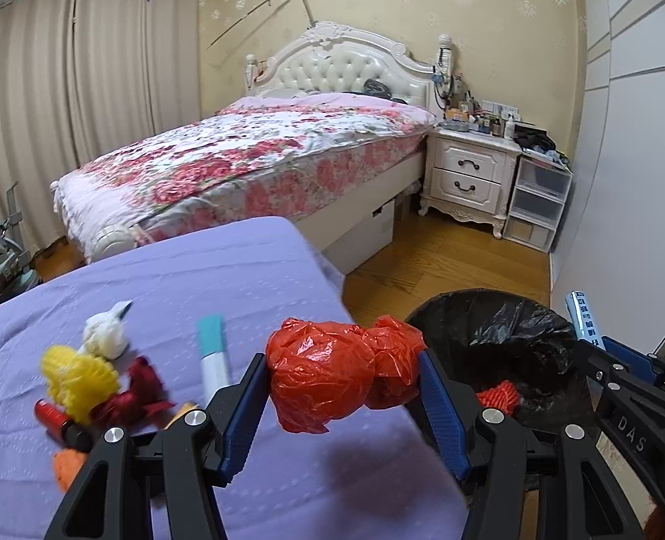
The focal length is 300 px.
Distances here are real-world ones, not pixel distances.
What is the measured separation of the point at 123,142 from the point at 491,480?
10.085 feet

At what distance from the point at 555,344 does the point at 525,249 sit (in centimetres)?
145.2

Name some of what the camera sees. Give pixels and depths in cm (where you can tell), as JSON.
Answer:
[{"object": "teal-tipped white tube", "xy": [213, 357], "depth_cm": 19.8}, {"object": "purple-covered table", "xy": [194, 289], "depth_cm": 27.5}, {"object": "orange scrap", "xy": [68, 463]}, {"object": "red cylinder", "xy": [58, 420]}, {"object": "crumpled red plastic bag", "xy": [339, 371], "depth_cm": 9.5}, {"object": "bin", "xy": [494, 327], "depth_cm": 35.1}]

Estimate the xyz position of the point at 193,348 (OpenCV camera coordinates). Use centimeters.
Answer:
(-11.2, 6.2, 21.5)

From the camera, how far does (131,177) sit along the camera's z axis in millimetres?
677

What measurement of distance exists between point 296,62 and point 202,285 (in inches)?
98.07

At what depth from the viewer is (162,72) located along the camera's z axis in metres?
2.051

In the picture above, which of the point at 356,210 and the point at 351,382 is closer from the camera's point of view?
the point at 351,382

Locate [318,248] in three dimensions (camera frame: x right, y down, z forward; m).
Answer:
(-0.047, -0.075, 1.030)

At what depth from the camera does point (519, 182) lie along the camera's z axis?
1372mm

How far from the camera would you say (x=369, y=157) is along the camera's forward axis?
108.9 cm

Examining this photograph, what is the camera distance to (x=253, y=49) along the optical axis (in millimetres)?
2244

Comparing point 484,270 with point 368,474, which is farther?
point 484,270

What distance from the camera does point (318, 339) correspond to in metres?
0.106

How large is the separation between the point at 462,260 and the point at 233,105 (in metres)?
2.103

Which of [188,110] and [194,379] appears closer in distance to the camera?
[194,379]

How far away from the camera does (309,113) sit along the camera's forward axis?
1.497 m

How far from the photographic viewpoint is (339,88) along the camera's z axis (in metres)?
1.961
